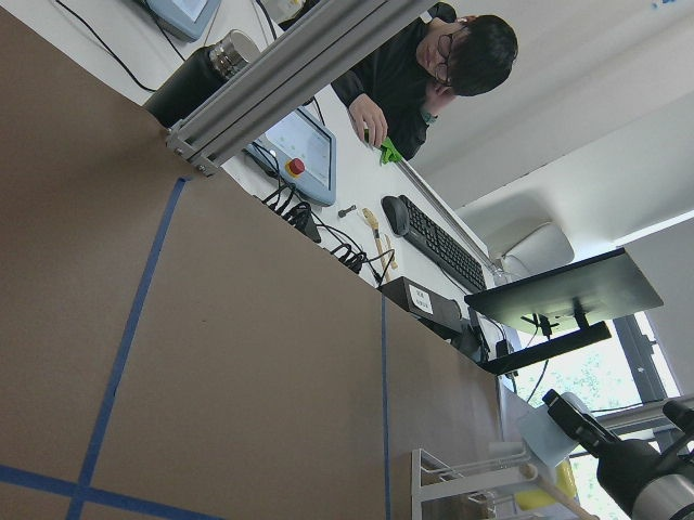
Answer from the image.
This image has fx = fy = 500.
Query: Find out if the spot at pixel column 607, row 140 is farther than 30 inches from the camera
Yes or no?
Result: Yes.
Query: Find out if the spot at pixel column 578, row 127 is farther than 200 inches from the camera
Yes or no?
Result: No.
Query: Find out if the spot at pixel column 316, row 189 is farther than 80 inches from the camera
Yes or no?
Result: No.
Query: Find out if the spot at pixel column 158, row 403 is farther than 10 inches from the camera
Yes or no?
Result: Yes.
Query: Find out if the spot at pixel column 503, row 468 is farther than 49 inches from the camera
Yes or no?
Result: No.
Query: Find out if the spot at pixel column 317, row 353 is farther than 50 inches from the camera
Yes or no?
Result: No.
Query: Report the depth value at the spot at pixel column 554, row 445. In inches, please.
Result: 24.9 inches.
